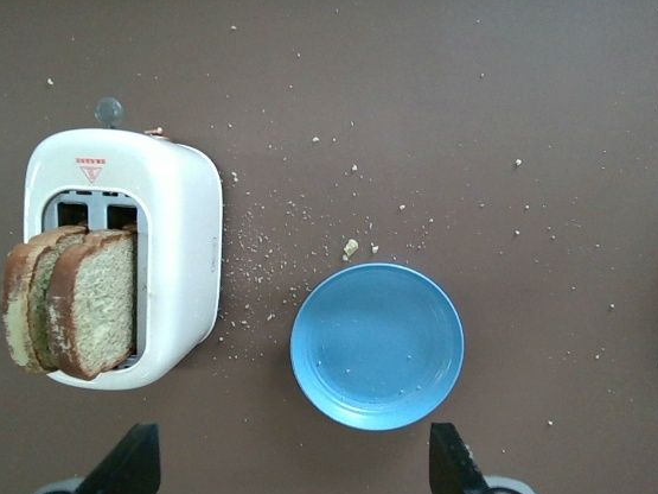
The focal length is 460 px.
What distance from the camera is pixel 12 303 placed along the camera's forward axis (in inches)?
11.99

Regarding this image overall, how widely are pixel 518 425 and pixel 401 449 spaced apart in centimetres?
14.6

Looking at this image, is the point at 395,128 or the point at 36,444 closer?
the point at 395,128

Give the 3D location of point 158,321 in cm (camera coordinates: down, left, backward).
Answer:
(6.2, 14.3, -38.0)

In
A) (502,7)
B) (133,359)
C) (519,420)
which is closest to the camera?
(133,359)

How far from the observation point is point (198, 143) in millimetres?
522

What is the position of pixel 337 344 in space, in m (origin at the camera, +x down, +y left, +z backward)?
(0.115, -0.010, -0.540)

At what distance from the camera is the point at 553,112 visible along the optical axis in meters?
0.517

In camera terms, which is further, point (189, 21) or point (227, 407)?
point (227, 407)

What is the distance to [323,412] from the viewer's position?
0.530 meters

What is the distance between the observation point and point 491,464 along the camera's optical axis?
1.836 ft

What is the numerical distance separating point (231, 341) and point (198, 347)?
0.041 meters

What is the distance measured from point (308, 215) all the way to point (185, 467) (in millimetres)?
349

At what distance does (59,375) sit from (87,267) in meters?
0.128

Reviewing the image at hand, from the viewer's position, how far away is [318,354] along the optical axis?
0.541m

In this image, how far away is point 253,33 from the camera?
20.08 inches

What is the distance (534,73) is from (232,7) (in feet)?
1.116

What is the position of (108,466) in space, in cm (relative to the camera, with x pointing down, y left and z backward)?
(5.8, 5.9, -11.9)

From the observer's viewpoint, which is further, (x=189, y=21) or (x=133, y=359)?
(x=189, y=21)

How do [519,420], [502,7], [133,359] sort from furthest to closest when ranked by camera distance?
[519,420]
[502,7]
[133,359]

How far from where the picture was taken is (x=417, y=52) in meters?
0.511

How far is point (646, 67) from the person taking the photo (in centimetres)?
51.2

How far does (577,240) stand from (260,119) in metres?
0.390
